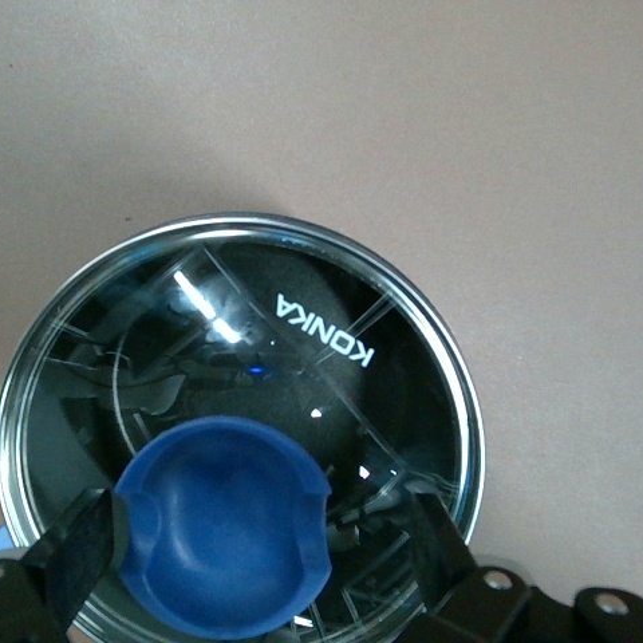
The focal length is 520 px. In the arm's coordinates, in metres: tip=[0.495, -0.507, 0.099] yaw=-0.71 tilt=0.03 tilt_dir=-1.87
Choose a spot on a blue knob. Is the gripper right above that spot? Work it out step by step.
Blue knob: at (221, 524)
Going straight down, the gripper lands at: (262, 523)
Gap right in the image ≈ -0.012 m
Gap up in the image ≈ 0.007 m
Image right, in the arm's axes = (cos(yaw), sin(yaw)) = (cos(-0.71), sin(-0.71)) = (0.758, -0.652)
Image up, in the arm's axes = (-sin(yaw), cos(yaw)) = (0.652, 0.758)
Move = gap right · image right + gap up · image up = -0.012 · (0.758, -0.652) + 0.007 · (0.652, 0.758) = (-0.005, 0.013) m
Goal = tip + move = (0.495, -0.507) + (-0.005, 0.013) = (0.490, -0.494) m
Length of the move = √((-0.005)² + 0.013²) = 0.014 m
Lined up (within 0.02 m)? 0.014 < 0.02, so yes
